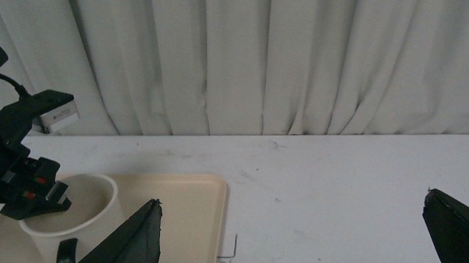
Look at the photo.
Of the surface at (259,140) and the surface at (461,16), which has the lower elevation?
The surface at (259,140)
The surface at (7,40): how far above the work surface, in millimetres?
198 millimetres
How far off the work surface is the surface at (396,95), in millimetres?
99 millimetres
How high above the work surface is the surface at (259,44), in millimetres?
189 millimetres
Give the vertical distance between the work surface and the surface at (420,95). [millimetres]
97 millimetres
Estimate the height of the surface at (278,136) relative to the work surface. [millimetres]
0 millimetres
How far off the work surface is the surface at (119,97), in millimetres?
92 millimetres
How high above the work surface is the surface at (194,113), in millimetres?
60 millimetres
